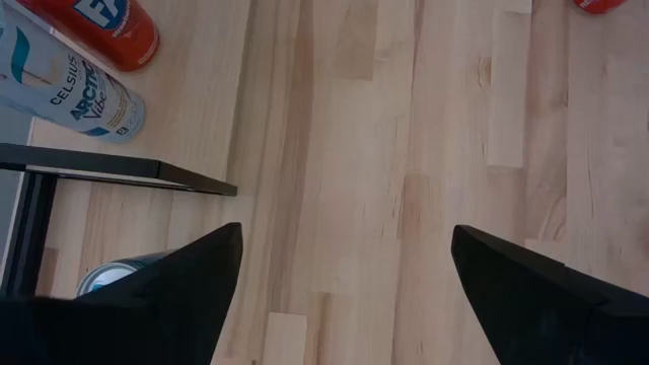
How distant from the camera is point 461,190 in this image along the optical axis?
367 millimetres

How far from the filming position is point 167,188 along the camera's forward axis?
35.5 cm

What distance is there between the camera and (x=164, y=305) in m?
0.062

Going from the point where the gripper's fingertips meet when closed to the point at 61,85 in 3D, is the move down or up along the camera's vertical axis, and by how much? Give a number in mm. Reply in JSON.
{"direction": "up", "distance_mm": 86}

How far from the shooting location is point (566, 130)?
0.376 meters

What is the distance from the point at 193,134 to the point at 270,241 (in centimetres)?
13.7

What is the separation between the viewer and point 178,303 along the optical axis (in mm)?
66

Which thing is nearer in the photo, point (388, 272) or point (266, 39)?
point (388, 272)

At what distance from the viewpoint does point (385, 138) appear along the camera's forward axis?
373mm

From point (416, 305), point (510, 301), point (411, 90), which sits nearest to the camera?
point (510, 301)

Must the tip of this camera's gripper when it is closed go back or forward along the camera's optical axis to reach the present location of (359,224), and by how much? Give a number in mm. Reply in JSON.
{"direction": "forward", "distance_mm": 252}

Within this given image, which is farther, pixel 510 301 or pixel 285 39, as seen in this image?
pixel 285 39

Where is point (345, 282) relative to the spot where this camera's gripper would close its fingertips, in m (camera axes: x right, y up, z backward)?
(0.010, -0.085, -0.244)

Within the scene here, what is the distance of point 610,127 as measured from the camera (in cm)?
37.8

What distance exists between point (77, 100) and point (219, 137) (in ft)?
0.385

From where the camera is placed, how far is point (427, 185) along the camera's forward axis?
14.45 inches

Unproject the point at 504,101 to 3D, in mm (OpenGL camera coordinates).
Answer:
(207, 97, -379)

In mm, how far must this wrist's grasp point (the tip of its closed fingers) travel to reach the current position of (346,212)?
253

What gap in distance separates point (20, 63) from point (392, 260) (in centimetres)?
33.8

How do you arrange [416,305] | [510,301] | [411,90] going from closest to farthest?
[510,301], [416,305], [411,90]

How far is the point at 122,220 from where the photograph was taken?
357 millimetres

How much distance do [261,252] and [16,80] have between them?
0.788 ft

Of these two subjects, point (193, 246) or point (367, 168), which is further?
point (367, 168)

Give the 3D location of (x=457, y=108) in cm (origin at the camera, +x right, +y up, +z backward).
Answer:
(15.1, 8.8, -37.7)

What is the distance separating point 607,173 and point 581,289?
411 millimetres

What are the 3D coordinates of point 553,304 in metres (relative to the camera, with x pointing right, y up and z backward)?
(0.047, -0.025, -0.068)

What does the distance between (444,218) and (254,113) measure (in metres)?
0.245
